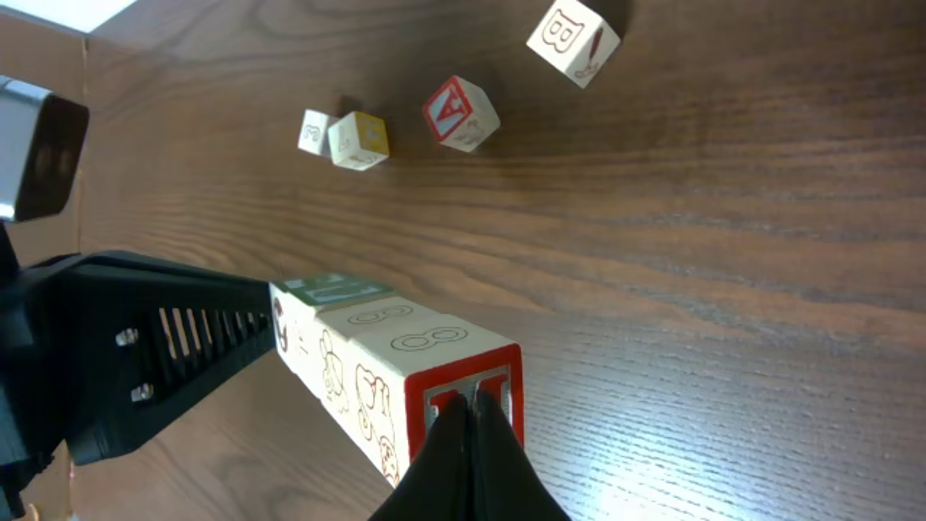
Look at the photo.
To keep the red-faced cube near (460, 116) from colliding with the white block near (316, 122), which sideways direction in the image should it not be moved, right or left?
left
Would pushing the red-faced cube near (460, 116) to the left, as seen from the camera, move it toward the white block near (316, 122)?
yes
